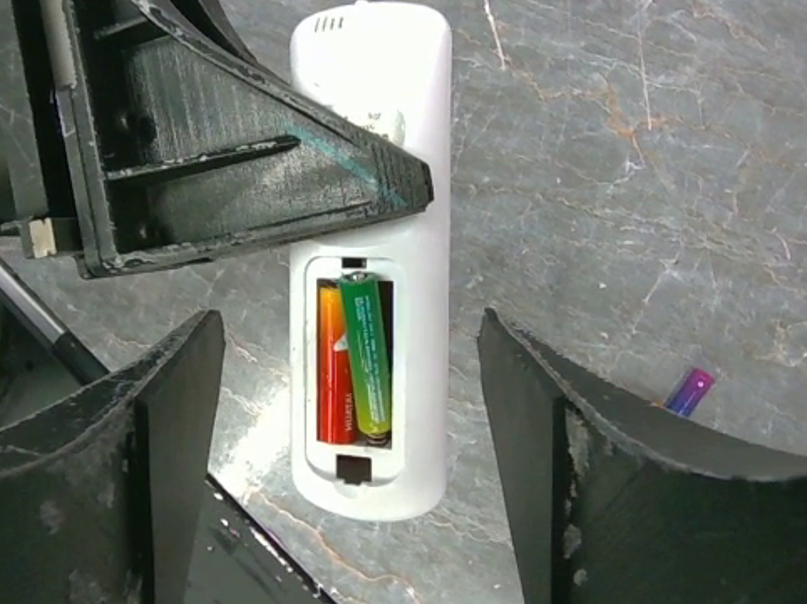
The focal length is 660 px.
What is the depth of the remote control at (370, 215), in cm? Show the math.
Actual size ≈ 14.0 cm
Edges: (370, 2), (370, 521)
Apparent size = 521 - 2 = 519 px
Distance = focal length · actual size / apparent size = 660 · 14.0 / 519 = 17.8 cm
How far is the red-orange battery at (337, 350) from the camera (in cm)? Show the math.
Actual size ≈ 4.4 cm
Edges: (337, 283), (337, 444)
Apparent size = 444 - 283 = 161 px
Distance = focal length · actual size / apparent size = 660 · 4.4 / 161 = 18.0 cm
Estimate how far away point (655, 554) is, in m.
0.065
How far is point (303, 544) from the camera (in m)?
0.350
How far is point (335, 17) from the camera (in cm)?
17.5
